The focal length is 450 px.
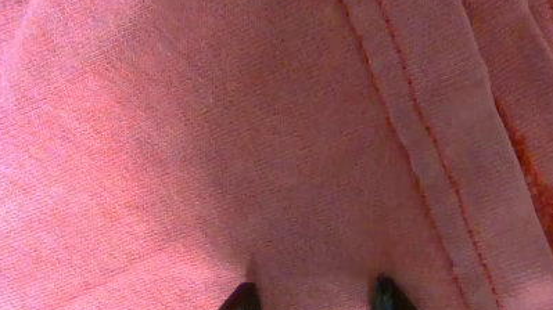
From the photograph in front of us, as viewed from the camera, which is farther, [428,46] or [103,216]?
[103,216]

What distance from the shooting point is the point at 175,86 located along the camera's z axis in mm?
92

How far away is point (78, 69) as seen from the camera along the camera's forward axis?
0.095m

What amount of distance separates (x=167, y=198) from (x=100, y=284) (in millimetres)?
28

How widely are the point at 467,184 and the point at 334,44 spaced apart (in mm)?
37

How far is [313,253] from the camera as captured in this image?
9.4 cm

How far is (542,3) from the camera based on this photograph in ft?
0.247

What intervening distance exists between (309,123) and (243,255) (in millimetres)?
32

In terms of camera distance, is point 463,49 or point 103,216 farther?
point 103,216

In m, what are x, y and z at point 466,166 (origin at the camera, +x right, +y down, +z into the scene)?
(0.037, 0.002, 0.084)

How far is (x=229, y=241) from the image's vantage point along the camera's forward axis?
0.096m

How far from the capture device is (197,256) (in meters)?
0.098

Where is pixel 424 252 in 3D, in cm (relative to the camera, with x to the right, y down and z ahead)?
(3.0, 2.0, 9.0)

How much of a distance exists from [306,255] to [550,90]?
5.7 cm

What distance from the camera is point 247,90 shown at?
0.295ft

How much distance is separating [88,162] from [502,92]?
3.36 inches

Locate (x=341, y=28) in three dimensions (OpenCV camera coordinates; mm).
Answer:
(12, -24, 84)

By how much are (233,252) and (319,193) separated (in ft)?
0.075

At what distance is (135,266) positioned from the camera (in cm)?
10.2

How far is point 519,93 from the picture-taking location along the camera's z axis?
0.262 ft
